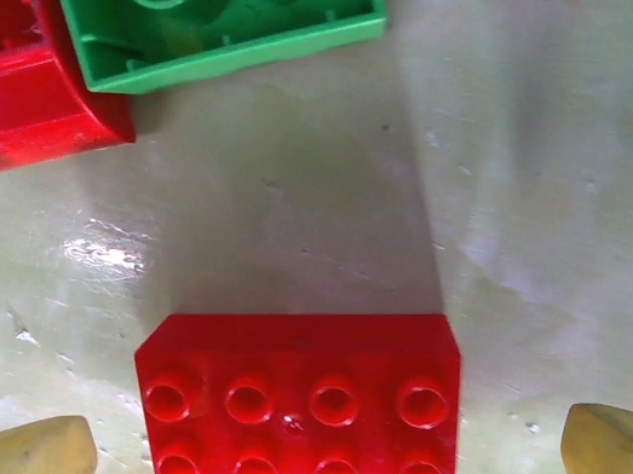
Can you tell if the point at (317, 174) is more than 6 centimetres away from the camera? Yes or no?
Yes
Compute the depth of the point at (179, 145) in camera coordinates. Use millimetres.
100 millimetres
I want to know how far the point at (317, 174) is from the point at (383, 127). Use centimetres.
1.6 centimetres
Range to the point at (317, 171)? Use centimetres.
9.8 centimetres
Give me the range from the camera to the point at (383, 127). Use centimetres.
9.5 centimetres
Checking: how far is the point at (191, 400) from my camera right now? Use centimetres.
9.0 centimetres
